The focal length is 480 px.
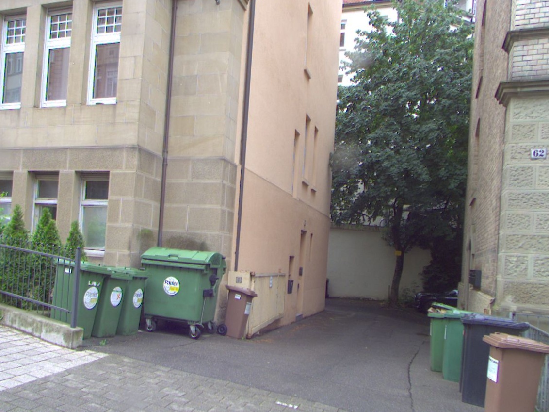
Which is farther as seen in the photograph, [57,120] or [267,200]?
[267,200]

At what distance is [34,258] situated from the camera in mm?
6685

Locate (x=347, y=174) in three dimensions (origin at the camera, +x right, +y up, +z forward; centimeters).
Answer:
(282, 115, 1951)

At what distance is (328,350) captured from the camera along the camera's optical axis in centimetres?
935

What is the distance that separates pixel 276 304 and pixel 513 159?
6416 mm

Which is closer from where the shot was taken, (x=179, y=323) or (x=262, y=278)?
(x=179, y=323)

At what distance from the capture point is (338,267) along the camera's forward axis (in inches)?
1090

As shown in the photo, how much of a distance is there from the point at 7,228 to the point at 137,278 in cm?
233

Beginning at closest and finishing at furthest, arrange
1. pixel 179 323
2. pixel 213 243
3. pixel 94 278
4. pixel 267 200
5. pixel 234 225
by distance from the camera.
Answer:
pixel 94 278, pixel 179 323, pixel 213 243, pixel 234 225, pixel 267 200

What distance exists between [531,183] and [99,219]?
7223 millimetres

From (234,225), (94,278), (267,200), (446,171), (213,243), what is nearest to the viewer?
(94,278)

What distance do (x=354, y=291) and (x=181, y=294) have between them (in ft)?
67.6

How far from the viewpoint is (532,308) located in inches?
294

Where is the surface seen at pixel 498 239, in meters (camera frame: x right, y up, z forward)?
(3.79, -0.58, 8.57)

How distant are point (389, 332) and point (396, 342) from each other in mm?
2057

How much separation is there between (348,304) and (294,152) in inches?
470

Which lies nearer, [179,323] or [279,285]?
[179,323]

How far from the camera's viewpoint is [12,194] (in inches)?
381

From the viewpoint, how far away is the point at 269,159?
12045 mm

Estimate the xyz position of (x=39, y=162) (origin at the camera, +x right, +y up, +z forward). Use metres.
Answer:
(-4.53, 0.81, 8.89)

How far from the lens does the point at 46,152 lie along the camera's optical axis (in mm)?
8857

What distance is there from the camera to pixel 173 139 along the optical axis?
30.8 ft

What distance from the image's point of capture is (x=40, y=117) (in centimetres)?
905
